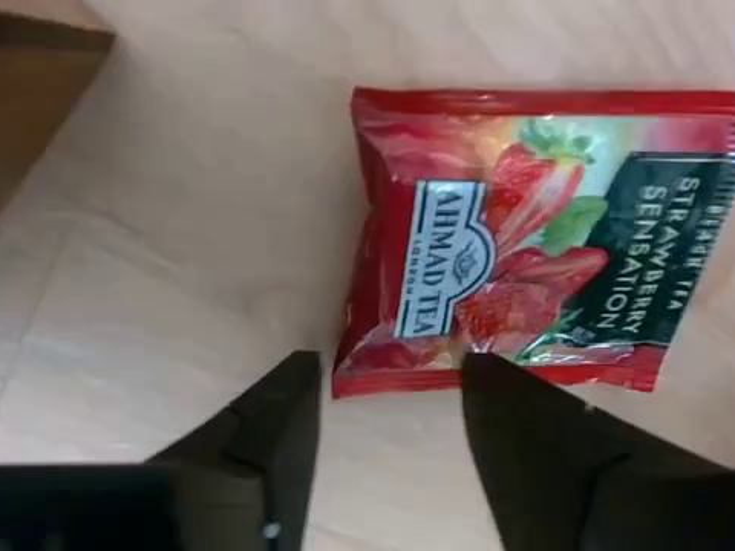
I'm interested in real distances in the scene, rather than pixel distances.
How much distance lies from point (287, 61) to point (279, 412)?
0.062m

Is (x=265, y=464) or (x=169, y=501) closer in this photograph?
(x=169, y=501)

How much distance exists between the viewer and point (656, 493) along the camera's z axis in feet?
0.166

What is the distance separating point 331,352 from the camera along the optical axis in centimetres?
11.5

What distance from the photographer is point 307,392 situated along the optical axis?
0.271 ft

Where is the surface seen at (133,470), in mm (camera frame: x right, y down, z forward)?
(-17, 14, 34)

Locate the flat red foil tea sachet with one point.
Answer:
[555,230]

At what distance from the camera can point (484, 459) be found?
93 mm

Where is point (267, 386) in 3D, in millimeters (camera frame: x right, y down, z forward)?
(-17, 18, 81)

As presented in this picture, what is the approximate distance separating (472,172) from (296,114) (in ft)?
0.117

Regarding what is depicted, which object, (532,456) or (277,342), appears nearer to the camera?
(532,456)

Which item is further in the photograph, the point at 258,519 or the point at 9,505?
the point at 258,519

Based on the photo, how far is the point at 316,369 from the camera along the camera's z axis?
0.302 ft

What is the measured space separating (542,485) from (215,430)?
1.85 inches

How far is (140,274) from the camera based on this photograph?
10.1cm

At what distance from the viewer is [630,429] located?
0.228ft

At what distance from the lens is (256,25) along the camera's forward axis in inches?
3.44
